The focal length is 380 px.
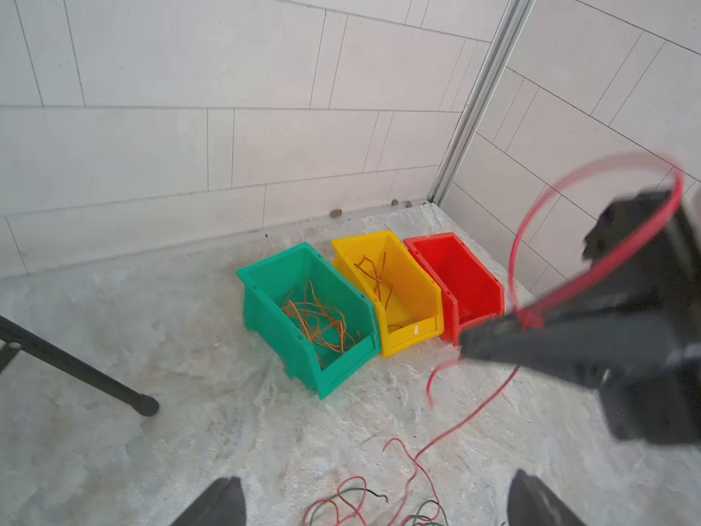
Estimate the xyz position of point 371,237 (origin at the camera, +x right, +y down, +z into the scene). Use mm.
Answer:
(36, -36, 615)

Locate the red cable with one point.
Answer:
(459, 425)

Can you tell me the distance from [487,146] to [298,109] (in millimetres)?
433

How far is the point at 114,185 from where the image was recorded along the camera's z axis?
522 mm

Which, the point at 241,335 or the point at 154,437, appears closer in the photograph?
the point at 154,437

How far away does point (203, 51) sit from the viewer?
1.638 feet

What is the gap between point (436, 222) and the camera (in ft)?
2.785

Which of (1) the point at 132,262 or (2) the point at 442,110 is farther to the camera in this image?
(2) the point at 442,110

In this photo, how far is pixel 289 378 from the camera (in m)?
0.488

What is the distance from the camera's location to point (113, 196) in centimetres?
53.0

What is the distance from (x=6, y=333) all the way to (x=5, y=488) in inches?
6.28

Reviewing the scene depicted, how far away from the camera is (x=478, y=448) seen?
481 millimetres

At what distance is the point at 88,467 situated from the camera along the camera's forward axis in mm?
376

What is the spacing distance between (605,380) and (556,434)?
454 mm

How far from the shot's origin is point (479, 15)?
0.677 metres

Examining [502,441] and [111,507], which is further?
[502,441]

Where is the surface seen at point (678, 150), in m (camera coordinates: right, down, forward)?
(0.512, -0.163, 0.557)

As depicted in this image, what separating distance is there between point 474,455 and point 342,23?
23.22 inches
